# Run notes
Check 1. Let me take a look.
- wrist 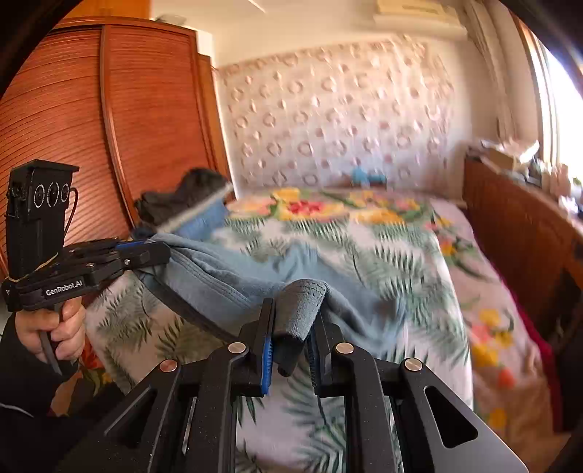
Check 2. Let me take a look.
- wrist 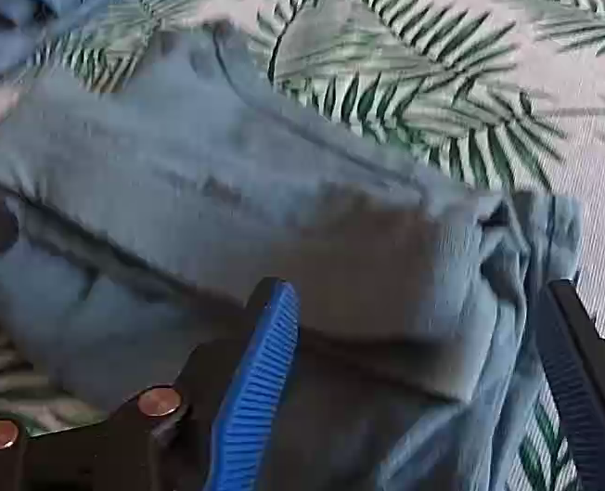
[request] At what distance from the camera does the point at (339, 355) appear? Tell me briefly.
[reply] Looks like 0.142 metres.
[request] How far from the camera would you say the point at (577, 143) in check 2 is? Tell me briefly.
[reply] Roughly 0.211 metres.
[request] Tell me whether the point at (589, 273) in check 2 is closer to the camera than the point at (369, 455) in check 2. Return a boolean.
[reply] false
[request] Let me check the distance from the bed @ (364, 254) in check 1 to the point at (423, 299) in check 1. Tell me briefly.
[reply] I get 0.146 metres.
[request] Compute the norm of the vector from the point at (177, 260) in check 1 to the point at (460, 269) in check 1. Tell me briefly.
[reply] Looks like 0.862 metres.
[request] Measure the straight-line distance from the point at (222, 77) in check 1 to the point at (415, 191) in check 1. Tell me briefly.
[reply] That's roughly 2.267 metres.
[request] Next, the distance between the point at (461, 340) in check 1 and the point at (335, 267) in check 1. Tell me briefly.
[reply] About 0.236 metres apart.
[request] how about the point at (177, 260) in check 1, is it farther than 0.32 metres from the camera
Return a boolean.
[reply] false
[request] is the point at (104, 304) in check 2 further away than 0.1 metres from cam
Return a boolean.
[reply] true
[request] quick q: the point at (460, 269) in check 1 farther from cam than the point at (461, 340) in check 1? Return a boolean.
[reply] true
